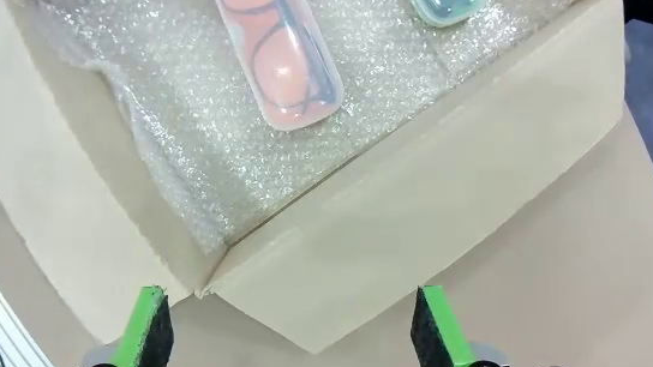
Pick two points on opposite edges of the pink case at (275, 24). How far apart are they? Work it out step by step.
Real span ≈ 6.5 cm
Edge pixels: (231, 44), (310, 10)
Span in pixels = √((310 − 231)² + (44 − 10)²) = 86 px
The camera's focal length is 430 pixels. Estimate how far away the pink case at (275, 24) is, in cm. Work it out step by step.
Distance from the camera = focal length × real span / span in pixels = 430 × 6.5 / 86 = 32.5 cm
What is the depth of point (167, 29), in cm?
30.7
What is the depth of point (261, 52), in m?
0.314
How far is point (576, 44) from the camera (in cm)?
24.0
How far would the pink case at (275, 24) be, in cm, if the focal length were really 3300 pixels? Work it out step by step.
Distance from the camera = focal length × real span / span in pixels = 3300 × 6.5 / 86 = 249.4 cm
